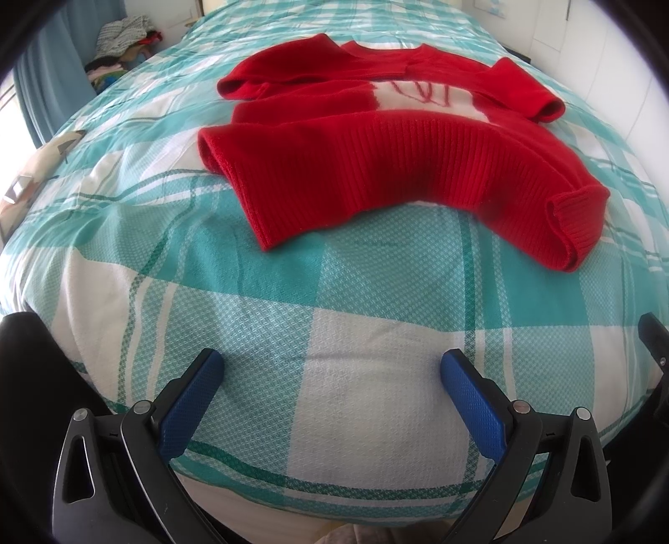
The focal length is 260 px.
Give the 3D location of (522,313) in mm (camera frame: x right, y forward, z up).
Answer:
(100, 106, -19)

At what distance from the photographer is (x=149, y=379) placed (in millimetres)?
90

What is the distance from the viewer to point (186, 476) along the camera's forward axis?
7.5cm

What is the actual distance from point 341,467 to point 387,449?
1.8 cm

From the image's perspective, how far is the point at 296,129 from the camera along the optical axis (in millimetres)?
128

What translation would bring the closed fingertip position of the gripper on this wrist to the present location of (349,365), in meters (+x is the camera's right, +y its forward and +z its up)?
(0.007, -0.037, 0.001)

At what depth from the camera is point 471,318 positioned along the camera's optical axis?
0.350 feet

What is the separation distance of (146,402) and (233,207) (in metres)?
0.113

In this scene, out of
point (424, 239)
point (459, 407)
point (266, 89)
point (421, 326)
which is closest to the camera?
point (459, 407)

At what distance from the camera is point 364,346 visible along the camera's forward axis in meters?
0.098

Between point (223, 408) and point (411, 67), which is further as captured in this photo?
point (411, 67)

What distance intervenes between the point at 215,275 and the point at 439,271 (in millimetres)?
107

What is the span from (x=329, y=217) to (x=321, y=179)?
20 millimetres

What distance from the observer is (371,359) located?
95 millimetres

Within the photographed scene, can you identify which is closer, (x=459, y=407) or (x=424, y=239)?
(x=459, y=407)

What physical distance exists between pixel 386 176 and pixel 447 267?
56mm

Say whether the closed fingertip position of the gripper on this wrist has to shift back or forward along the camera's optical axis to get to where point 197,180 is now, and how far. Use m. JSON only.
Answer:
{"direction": "forward", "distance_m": 0.023}

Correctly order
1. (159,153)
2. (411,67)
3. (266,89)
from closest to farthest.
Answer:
(159,153)
(266,89)
(411,67)

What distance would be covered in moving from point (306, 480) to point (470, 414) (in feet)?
0.215

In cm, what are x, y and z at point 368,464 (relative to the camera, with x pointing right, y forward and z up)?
(1.4, 7.8, -7.0)

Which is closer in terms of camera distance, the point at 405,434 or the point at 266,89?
the point at 405,434

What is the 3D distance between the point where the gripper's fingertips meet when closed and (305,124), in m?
0.125

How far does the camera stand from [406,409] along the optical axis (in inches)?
3.39

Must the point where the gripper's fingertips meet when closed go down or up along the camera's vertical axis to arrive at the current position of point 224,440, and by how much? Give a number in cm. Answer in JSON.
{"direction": "down", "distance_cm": 3.1}

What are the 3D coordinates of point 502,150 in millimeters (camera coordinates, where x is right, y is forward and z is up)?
(100, 112, 73)

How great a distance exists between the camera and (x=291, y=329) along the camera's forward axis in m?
0.100

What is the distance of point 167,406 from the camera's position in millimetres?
61
